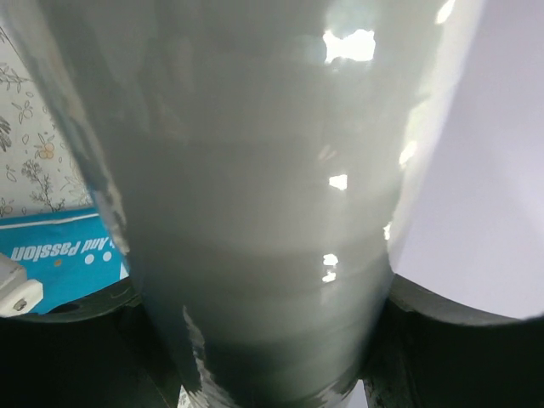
The estimated depth of the point at column 178, row 17 from the camera is 0.040m.
In camera coordinates, the point at column 102, row 266 has a depth of 0.412m.
In the real scene, the point at column 102, row 266 and the point at column 178, row 17 are separated by 0.434m, point to point.
